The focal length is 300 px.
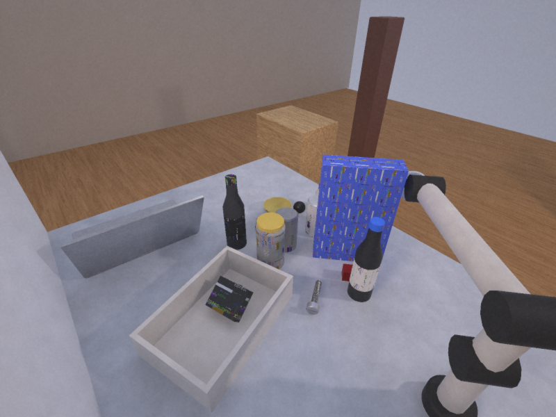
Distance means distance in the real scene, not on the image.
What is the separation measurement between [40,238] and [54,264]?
7.9 cm

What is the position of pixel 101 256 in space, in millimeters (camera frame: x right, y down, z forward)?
(-439, 120, 739)

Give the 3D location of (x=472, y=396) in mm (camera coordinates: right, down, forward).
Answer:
(309, 298, 469)

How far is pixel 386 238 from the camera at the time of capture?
2.576ft

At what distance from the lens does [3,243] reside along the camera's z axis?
431 mm

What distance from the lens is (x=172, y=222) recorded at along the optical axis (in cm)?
79.4

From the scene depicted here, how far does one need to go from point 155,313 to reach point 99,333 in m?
0.16

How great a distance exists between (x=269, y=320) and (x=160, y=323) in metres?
0.23

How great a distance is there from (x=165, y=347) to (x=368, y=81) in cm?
167.5

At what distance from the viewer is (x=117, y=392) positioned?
563 mm

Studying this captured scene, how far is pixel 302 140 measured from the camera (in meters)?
1.81

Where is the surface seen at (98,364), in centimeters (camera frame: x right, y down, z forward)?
(-36.6, 31.8, 60.5)

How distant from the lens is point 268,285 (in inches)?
29.94

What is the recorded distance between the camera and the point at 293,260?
0.85 metres

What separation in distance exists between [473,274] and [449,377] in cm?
19.0

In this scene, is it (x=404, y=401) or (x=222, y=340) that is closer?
(x=404, y=401)

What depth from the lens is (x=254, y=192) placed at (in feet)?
3.74

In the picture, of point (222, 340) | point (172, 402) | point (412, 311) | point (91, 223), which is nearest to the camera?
point (172, 402)

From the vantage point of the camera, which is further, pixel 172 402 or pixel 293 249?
pixel 293 249

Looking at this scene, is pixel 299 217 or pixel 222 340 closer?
pixel 222 340

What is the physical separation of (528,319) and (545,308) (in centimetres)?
2.7

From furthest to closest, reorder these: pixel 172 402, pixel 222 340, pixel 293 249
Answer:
pixel 293 249 → pixel 222 340 → pixel 172 402

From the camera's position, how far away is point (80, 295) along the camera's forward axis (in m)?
0.74
